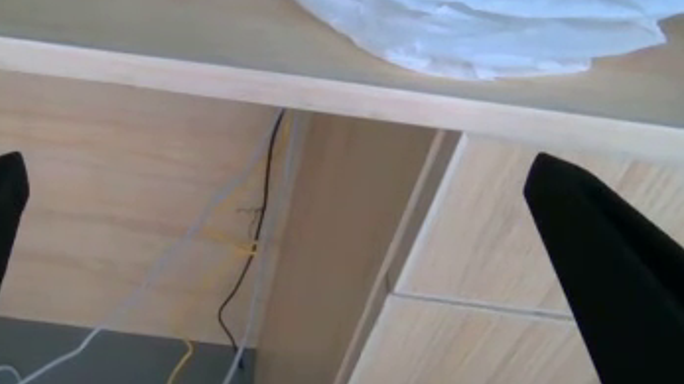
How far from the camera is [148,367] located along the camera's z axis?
1.14 meters

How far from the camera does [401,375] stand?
46.1 cm

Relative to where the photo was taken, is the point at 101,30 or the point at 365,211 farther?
the point at 365,211

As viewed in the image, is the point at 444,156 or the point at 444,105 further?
the point at 444,156

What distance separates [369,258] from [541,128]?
18.9 centimetres

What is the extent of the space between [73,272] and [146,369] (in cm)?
22.2

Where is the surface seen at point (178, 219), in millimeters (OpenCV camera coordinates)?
(-256, 43, 992)

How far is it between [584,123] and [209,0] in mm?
183

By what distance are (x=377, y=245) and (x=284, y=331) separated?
1.335 feet

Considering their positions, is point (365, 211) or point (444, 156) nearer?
point (444, 156)

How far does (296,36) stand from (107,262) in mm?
862

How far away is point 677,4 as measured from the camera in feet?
0.99

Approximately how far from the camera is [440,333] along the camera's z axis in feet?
1.40

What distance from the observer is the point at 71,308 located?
3.753 ft

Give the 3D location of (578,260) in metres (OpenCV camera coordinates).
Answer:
(0.042, 0.012, 0.124)

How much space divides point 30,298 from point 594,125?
1.09 meters

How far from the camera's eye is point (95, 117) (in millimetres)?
857

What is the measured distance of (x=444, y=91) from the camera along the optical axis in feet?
0.95

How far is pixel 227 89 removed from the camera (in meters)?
0.28

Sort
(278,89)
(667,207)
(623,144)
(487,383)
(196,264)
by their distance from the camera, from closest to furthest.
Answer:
(278,89) → (623,144) → (667,207) → (487,383) → (196,264)

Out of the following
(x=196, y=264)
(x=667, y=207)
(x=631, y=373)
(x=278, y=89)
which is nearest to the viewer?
(x=631, y=373)

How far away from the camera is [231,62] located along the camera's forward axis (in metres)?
0.27

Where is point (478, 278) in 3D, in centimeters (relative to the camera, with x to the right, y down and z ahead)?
(7.6, 5.0, 38.8)
